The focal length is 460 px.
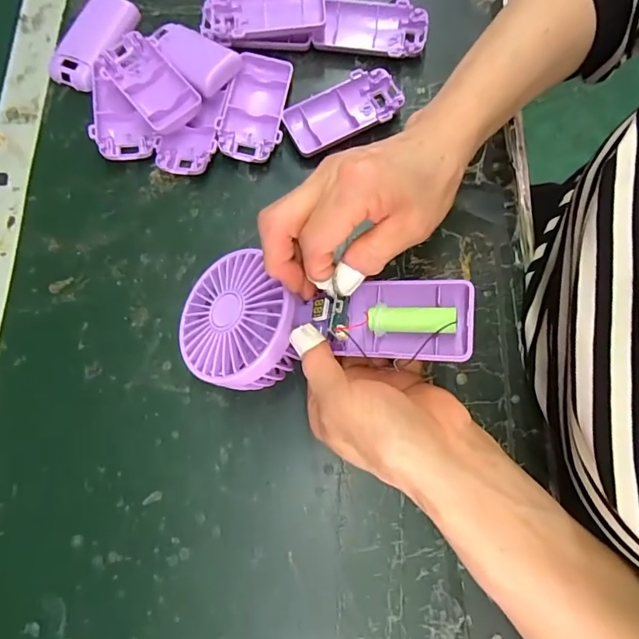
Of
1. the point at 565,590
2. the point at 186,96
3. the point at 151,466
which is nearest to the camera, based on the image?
the point at 565,590

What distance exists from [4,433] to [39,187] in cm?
19.3

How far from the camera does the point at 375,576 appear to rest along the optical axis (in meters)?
0.290

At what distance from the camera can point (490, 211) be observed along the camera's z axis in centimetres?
34.8

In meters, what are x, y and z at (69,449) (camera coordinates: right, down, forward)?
(-0.173, 0.090, 0.316)

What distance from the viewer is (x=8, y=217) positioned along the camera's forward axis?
36.4 cm

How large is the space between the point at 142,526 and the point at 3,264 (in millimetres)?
228

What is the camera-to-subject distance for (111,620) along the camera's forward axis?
0.289 meters

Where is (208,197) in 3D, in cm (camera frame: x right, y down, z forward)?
(-8.8, -9.7, 36.3)

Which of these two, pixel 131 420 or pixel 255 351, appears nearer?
pixel 255 351

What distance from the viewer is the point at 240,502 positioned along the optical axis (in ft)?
0.995

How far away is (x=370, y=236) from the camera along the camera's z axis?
0.791 ft

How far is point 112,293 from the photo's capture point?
34.6 centimetres

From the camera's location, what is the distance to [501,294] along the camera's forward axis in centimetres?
33.5

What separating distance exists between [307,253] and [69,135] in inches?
11.05

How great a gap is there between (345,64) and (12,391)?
0.371m

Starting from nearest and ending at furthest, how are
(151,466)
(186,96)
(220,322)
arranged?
1. (220,322)
2. (151,466)
3. (186,96)

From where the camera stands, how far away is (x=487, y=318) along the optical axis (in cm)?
33.2

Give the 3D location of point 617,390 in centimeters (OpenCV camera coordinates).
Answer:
(14.0, 3.3, 21.3)

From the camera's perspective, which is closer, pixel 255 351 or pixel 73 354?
pixel 255 351

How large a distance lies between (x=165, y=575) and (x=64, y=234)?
0.260 m

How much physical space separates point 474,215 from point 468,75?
0.368 feet

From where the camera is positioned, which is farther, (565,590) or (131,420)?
(131,420)
